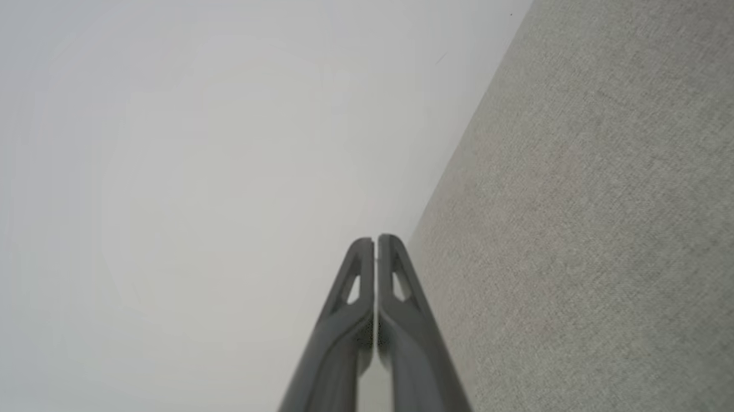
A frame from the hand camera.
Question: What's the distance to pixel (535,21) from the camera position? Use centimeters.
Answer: About 34.1 cm.

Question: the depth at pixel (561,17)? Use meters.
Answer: Its depth is about 0.298 m.

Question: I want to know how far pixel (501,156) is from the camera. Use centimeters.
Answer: Depth: 32.0 cm.

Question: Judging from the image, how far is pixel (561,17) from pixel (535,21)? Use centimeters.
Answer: It comes to 4.6 cm.

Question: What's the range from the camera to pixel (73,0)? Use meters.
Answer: Roughly 0.438 m.

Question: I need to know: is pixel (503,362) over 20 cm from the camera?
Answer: Yes.

